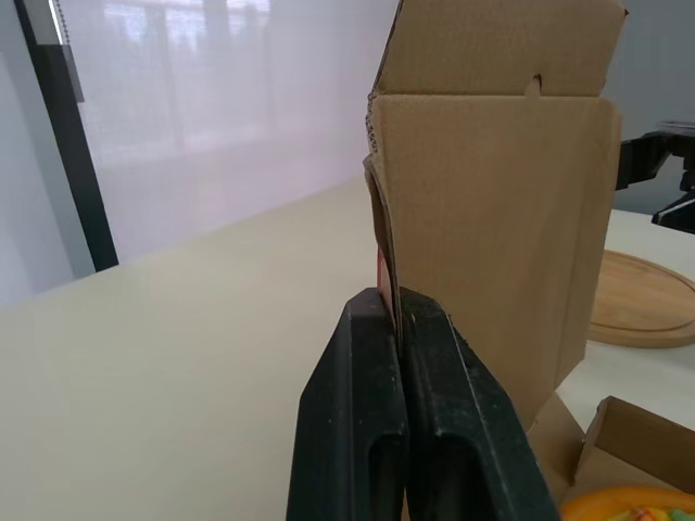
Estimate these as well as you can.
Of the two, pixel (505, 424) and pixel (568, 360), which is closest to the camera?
That's pixel (505, 424).
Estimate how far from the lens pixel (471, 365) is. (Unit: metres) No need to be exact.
Its depth is about 0.07m.
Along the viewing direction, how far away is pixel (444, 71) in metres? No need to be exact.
The depth is 0.11m.
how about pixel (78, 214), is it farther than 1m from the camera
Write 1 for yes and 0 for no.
0
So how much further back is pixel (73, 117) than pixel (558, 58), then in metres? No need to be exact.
0.41m, approximately.
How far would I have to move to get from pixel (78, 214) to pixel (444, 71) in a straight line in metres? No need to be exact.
0.64m
